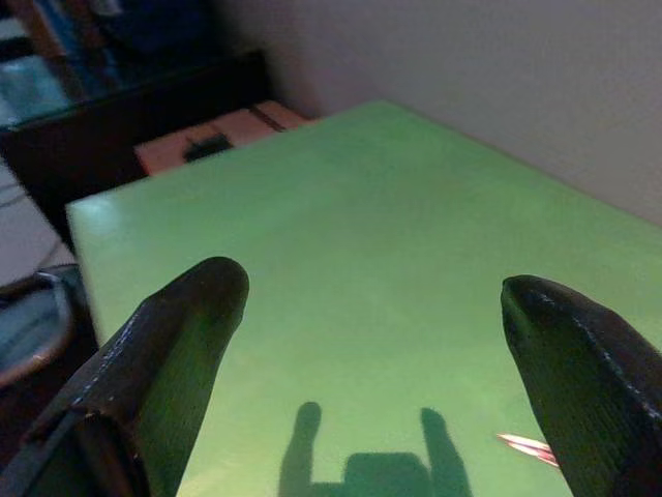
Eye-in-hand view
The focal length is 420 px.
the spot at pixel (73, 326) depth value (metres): 0.66
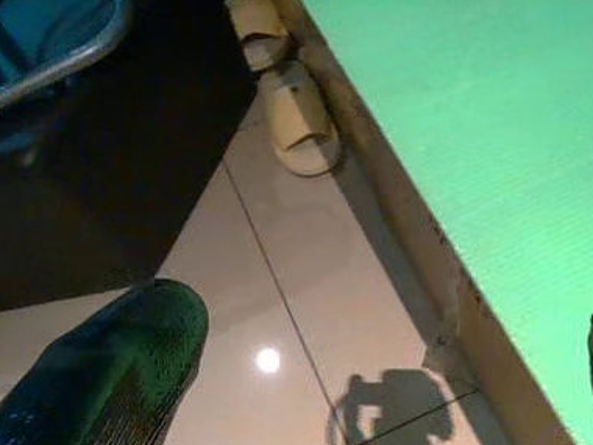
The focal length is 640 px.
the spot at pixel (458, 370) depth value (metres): 0.77
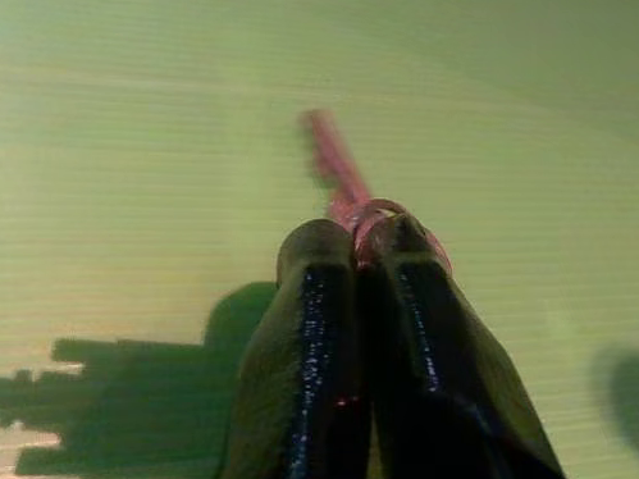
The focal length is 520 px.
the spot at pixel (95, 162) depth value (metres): 0.11
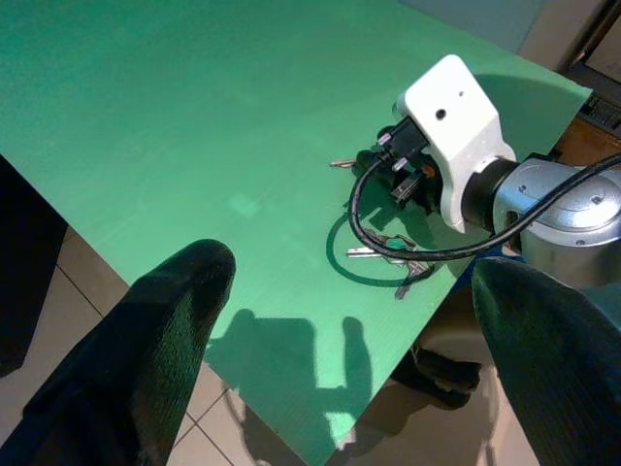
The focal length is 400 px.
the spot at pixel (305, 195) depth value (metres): 0.33
